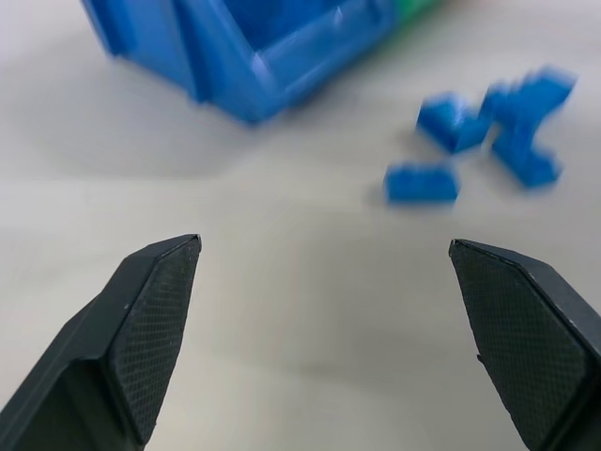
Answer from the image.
Of the spot at pixel [223, 26] and the spot at pixel [328, 64], the one in front from the camera's view is the spot at pixel [223, 26].
The z-distance from the camera to the spot at pixel [520, 181] is seven inches.
The z-distance from the camera to the spot at pixel [326, 415] is four inches.
The spot at pixel [326, 415] and the spot at pixel [497, 171] are six inches apart.
